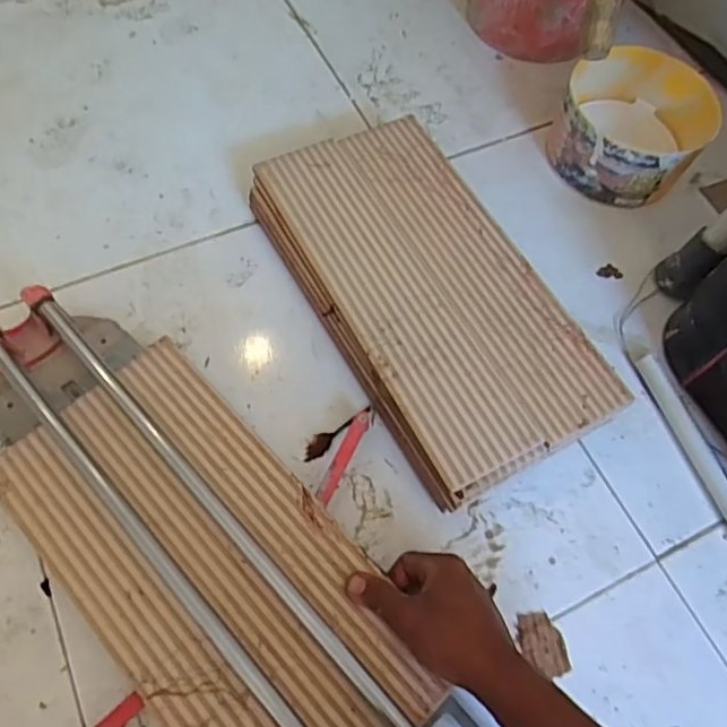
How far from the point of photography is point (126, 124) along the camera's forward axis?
774 mm

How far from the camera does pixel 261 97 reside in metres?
0.82

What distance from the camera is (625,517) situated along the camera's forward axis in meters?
0.62

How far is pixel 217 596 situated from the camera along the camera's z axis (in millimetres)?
528

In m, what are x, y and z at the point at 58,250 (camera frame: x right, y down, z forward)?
(-0.338, -0.126, 0.690)

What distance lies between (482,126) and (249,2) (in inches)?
15.24

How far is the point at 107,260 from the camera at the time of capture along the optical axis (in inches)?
27.16

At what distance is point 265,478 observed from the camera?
22.41 inches

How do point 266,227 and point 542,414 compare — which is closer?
point 542,414

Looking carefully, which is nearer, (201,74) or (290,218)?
(290,218)

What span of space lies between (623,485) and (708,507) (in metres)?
0.08

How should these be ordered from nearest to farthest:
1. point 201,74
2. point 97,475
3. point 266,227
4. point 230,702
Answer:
point 230,702 < point 97,475 < point 266,227 < point 201,74

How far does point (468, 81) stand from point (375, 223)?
1.106ft

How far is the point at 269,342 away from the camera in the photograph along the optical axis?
66.2cm

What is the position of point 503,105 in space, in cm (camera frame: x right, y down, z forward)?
(18.7, -34.8, 85.5)

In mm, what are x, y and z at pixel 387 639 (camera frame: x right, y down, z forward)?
(18, 218, 522)

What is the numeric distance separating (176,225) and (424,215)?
0.28m

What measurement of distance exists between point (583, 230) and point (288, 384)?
1.298ft

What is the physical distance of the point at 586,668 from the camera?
0.56 meters

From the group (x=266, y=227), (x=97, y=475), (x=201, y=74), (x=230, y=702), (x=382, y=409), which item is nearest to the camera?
(x=230, y=702)

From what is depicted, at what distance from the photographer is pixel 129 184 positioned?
738 millimetres

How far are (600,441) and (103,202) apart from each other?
60.2 cm

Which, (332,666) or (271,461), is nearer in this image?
(332,666)
